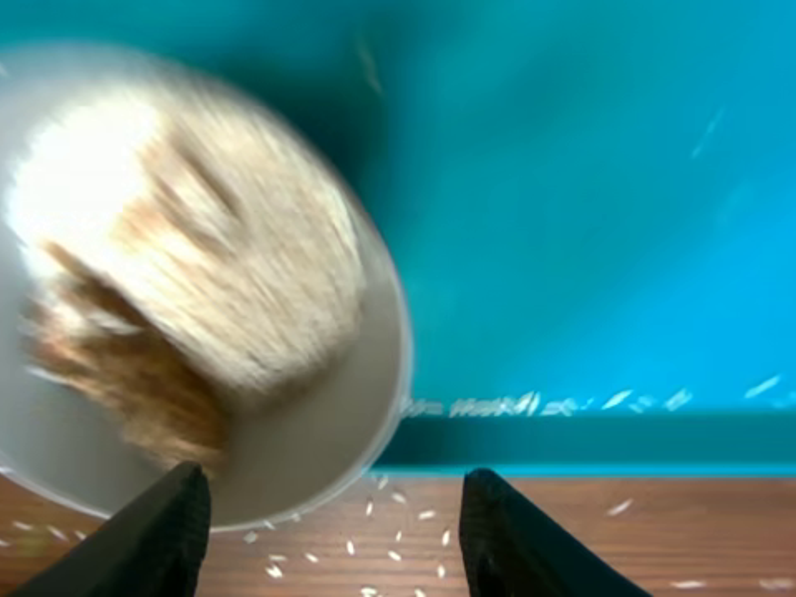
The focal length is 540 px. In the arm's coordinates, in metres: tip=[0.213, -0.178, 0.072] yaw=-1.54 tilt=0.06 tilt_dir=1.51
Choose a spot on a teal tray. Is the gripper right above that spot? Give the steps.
Teal tray: at (597, 151)
Going straight down, the gripper lands at: (347, 324)
Offset right in the image ≈ 0.065 m
Offset up in the image ≈ 0.046 m
Image right, in the arm's axes = (cos(yaw), sin(yaw)) = (cos(-1.54), sin(-1.54)) = (0.031, -1.000)
Image up, in the arm's axes = (-sin(yaw), cos(yaw)) = (1.000, 0.031)
Move = offset right × image right + offset up × image up = 0.065 × (0.031, -1.000) + 0.046 × (1.000, 0.031) = (0.048, -0.064) m
Target = tip + move = (0.213, -0.178) + (0.048, -0.064) = (0.261, -0.242) m
Distance to move = √(0.048² + (-0.064)²) = 0.080 m
Lined up (within 0.02 m)? 0.080 ≥ 0.02, so no
